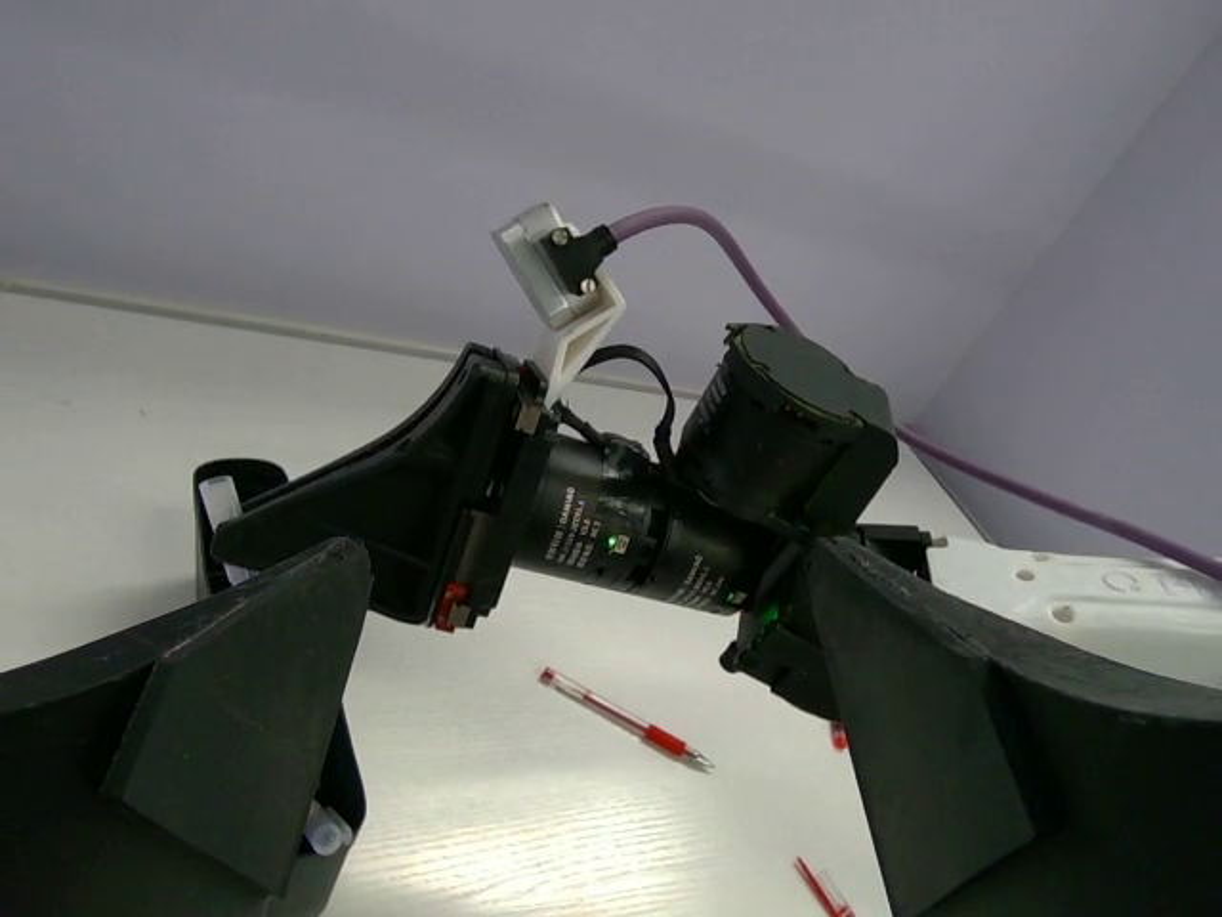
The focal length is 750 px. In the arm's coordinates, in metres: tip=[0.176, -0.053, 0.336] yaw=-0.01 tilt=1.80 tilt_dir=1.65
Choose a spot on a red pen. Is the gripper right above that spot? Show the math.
Red pen: pixel (652, 734)
Spot straight below the gripper: below the image
Offset right in the image ≈ 0.158 m
Offset up in the image ≈ 0.196 m
Image right, in the arm's axes = (cos(yaw), sin(yaw)) = (cos(-0.01), sin(-0.01)) = (1.000, -0.010)
Image up, in the arm's axes = (-sin(yaw), cos(yaw)) = (0.010, 1.000)
Move = offset right × image right + offset up × image up = 0.158 × (1.000, -0.010) + 0.196 × (0.010, 1.000) = (0.160, 0.194) m
New position = tip + move = (0.176, -0.053) + (0.160, 0.194) = (0.336, 0.141) m
Length of the move = √(0.160² + 0.194²) = 0.251 m
Lined up (within 0.02 m)? 0.251 ≥ 0.02, so no
